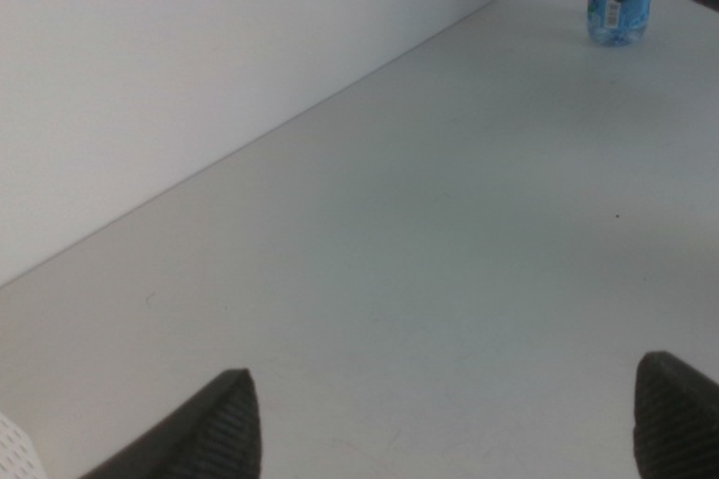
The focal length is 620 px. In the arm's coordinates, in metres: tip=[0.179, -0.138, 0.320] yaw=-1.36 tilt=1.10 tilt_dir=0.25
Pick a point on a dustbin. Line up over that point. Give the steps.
Dustbin: at (10, 463)
Where the gripper would land: below the picture
Gap right in the picture ≈ -0.325 m
Gap up in the picture ≈ 0.124 m
Picture right, in the arm's axes = (cos(yaw), sin(yaw)) = (cos(-1.36), sin(-1.36)) = (0.209, -0.978)
Picture up, in the arm's axes = (-sin(yaw), cos(yaw)) = (0.978, 0.209)
Move = gap right · picture right + gap up · picture up = -0.325 · (0.209, -0.978) + 0.124 · (0.978, 0.209) = (0.053, 0.344) m
Target = tip + move = (0.179, -0.138) + (0.053, 0.344) = (0.232, 0.206) m
Distance to move = √(0.053² + 0.344²) = 0.348 m
Lined up already (within 0.02 m)? 0.348 ≥ 0.02, so no
